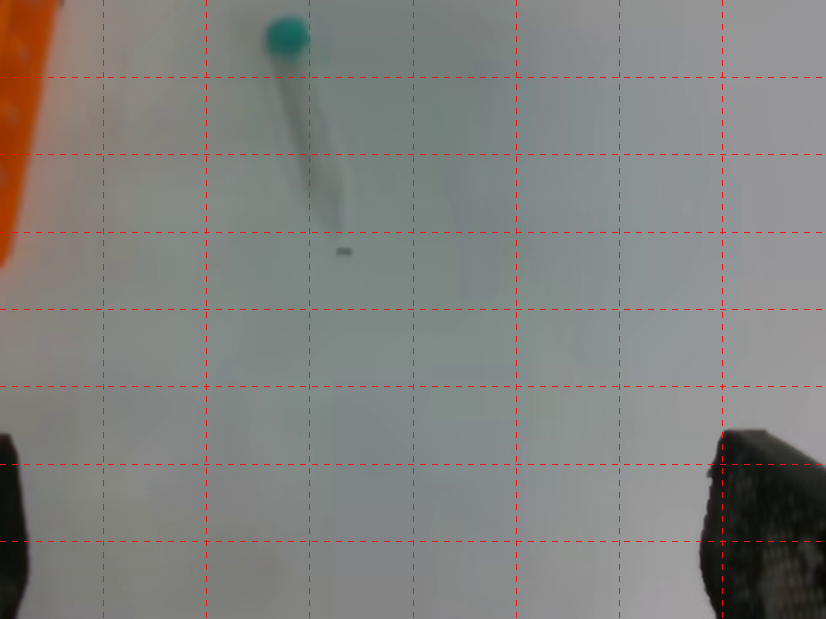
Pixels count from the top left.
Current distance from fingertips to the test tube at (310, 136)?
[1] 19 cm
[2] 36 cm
[2] 36 cm
